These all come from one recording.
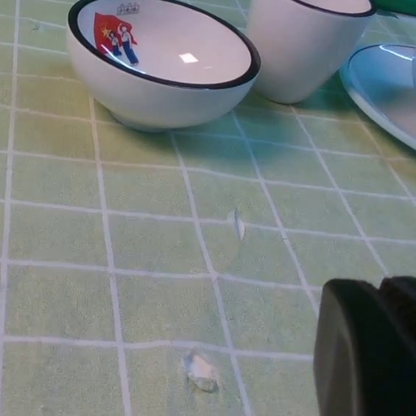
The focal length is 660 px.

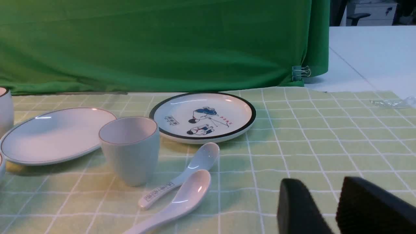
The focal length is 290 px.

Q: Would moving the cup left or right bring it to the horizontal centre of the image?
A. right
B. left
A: A
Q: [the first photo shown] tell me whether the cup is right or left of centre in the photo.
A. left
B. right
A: B
